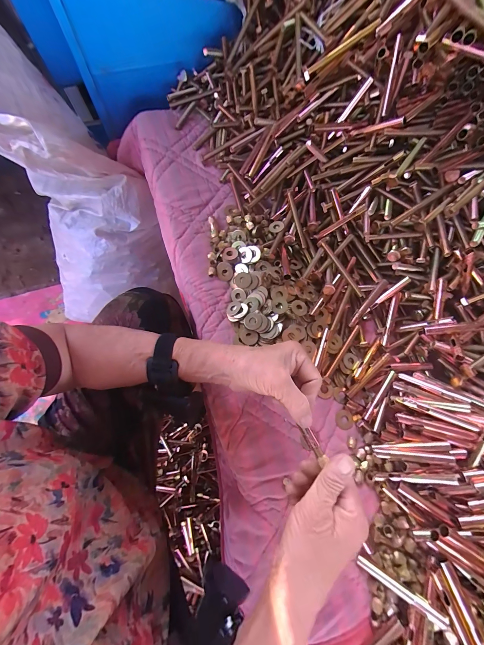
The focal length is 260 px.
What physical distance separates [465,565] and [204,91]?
777 millimetres

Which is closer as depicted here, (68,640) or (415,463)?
(68,640)

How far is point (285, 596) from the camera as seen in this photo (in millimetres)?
201

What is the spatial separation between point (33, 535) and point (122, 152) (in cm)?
63.5

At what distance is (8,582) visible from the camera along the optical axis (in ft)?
0.59

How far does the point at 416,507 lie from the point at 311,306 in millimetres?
272

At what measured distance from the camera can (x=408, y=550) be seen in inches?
11.82

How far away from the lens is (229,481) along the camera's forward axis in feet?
1.28

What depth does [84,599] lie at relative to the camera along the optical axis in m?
0.22

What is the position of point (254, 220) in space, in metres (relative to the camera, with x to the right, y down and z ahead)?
(0.021, -0.166, 0.427)

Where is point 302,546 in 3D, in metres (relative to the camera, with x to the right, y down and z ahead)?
(0.049, 0.179, 0.209)

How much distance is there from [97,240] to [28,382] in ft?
1.50

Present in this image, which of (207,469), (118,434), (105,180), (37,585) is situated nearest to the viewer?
(37,585)

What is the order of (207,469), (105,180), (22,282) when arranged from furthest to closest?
(22,282) > (207,469) > (105,180)

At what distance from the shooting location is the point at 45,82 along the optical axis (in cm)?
50.3

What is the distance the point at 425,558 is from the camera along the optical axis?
0.952 ft

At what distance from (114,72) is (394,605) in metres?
0.88

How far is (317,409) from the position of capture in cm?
36.0

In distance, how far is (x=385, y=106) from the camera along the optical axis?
36.9 centimetres

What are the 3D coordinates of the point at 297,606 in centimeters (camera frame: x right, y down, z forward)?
(4.1, 21.2, 19.5)

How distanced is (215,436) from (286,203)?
40.2cm

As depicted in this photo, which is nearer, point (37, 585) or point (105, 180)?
point (37, 585)

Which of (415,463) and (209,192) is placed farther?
(209,192)
